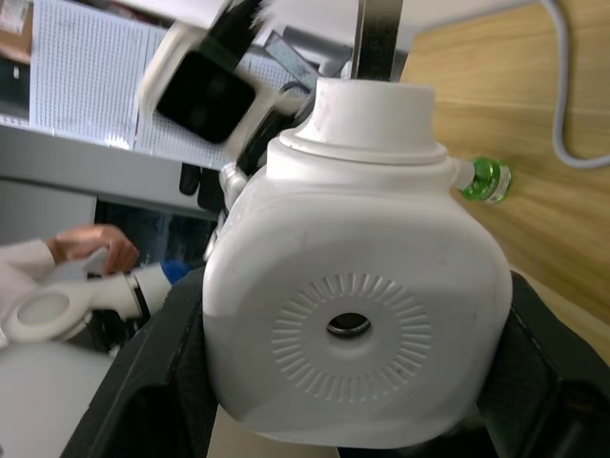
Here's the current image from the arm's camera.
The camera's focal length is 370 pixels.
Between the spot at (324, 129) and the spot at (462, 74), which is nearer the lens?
the spot at (324, 129)

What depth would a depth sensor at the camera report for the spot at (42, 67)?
approximately 1.155 m

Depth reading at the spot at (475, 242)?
approximately 0.064 m

